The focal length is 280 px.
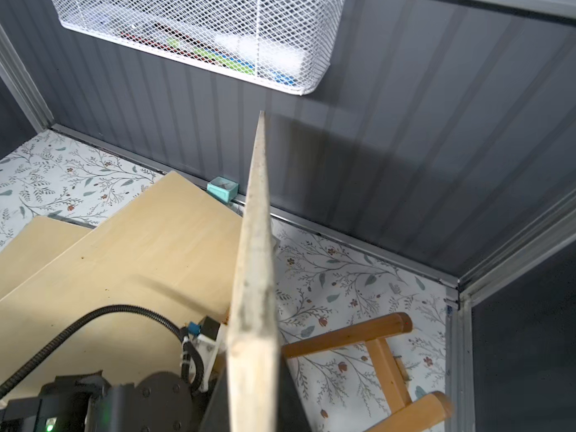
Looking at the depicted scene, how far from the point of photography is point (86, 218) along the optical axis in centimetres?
59.3

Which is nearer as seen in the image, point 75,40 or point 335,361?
point 335,361

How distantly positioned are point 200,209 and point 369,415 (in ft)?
1.512

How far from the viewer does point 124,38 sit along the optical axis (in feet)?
1.163

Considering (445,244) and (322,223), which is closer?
(445,244)

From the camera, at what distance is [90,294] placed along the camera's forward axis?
0.427 meters

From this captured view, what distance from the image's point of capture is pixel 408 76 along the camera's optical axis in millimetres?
401

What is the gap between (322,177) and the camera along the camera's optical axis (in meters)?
0.574

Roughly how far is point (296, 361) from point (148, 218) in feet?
1.247

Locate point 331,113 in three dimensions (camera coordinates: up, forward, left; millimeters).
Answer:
(159, 474, -69)

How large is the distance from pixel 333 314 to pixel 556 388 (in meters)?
0.295

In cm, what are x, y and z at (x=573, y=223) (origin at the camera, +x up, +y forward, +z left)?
(-0.9, 44.2, -40.1)

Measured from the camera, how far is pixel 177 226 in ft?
1.812

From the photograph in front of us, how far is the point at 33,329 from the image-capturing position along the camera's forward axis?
0.381 meters

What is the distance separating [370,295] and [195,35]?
1.682ft

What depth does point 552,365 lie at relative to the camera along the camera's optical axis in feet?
1.344

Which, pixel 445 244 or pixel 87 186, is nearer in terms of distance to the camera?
pixel 445 244

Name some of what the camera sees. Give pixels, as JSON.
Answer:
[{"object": "wooden easel", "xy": [381, 356]}]
